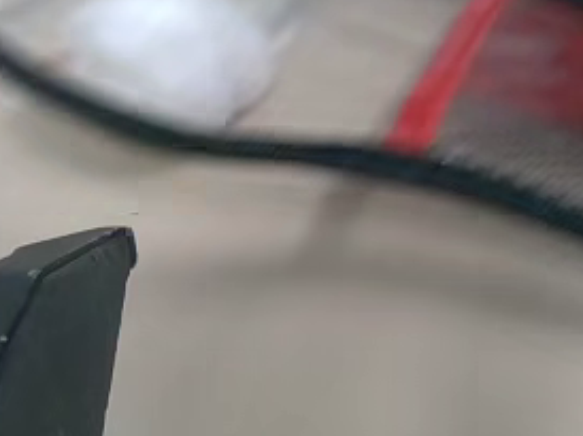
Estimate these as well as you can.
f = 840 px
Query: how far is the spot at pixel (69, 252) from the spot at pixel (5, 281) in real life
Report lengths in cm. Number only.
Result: 1.2
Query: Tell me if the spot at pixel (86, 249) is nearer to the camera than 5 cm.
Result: Nope
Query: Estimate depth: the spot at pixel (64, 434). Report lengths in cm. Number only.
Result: 8.1
